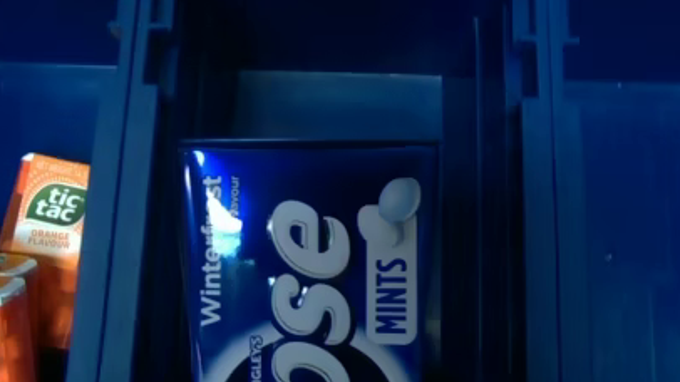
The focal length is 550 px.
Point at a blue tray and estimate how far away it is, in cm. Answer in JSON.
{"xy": [144, 143], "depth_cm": 12.7}
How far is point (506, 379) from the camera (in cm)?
12.7
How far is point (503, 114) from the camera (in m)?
0.14
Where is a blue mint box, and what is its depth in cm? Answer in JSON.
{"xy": [310, 312], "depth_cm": 7.2}
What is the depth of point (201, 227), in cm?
7.3
